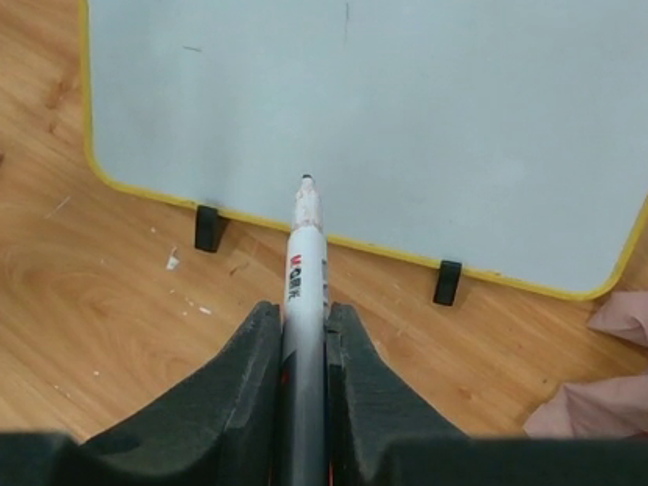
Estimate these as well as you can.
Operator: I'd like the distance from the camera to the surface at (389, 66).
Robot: It's about 367 millimetres away.
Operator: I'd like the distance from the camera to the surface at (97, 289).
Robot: It's about 453 millimetres away.
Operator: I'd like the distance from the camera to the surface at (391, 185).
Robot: It's about 406 millimetres away.
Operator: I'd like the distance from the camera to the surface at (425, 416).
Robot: It's about 86 millimetres away.
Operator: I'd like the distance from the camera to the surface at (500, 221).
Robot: It's about 403 millimetres away.
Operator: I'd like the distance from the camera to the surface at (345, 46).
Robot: It's about 367 millimetres away.
